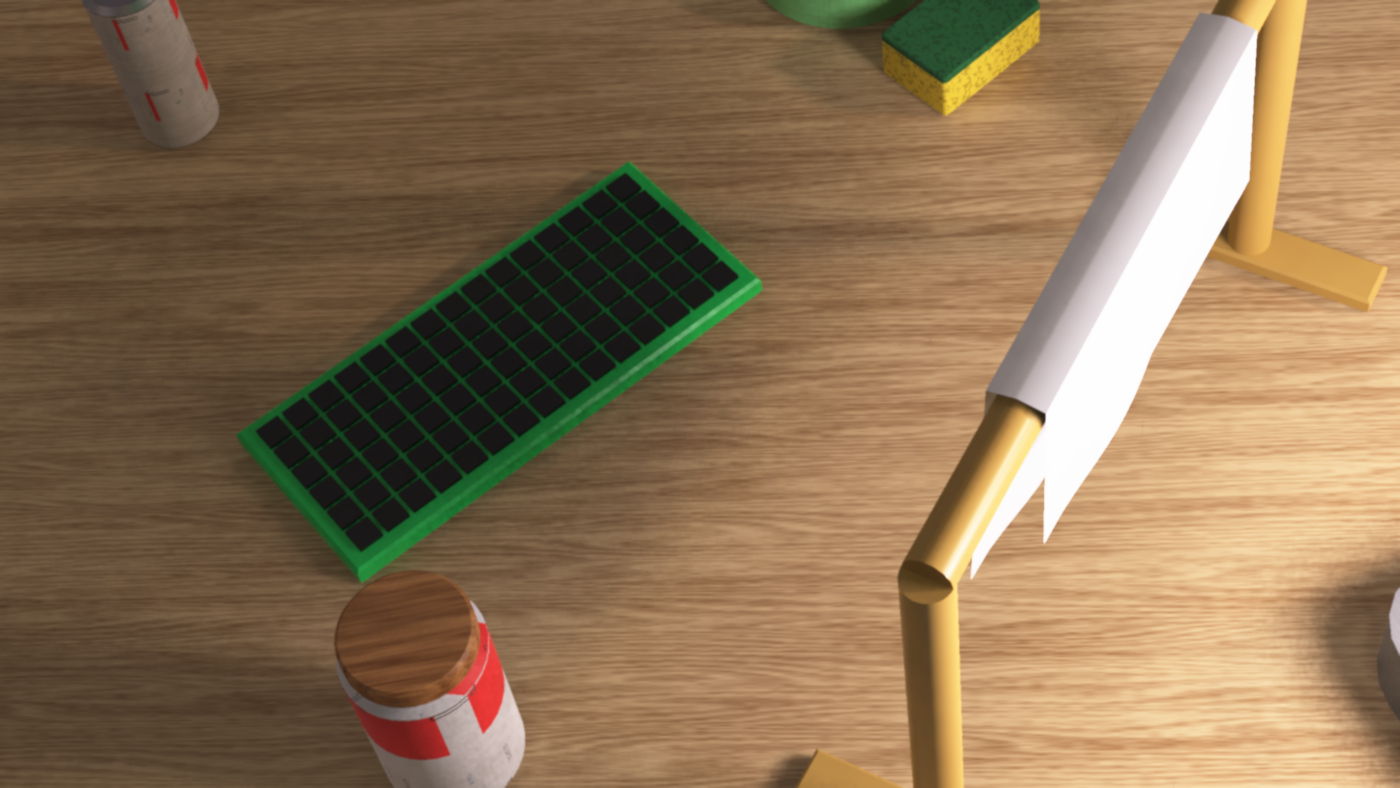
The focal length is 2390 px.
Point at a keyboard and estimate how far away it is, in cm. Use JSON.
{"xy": [496, 368], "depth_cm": 142.3}
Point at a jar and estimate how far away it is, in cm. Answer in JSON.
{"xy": [428, 684], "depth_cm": 117.2}
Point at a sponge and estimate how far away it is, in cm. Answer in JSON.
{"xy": [957, 46], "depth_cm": 149.9}
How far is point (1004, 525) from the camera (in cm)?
120.8
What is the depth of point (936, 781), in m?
1.153
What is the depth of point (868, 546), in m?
1.347
